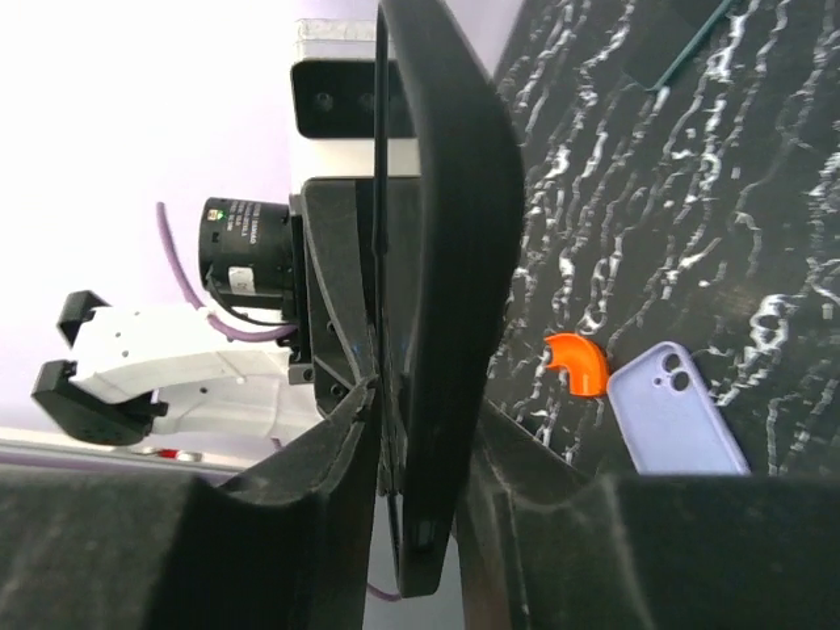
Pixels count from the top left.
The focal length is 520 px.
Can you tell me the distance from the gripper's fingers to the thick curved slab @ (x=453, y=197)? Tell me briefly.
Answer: The thick curved slab @ (x=453, y=197) is located 97 mm from the end effector's fingertips.
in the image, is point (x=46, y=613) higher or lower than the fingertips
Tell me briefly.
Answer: Point (x=46, y=613) is lower in the image.
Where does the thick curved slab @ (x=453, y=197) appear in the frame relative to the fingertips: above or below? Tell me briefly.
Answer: The thick curved slab @ (x=453, y=197) appears above the fingertips in the frame.
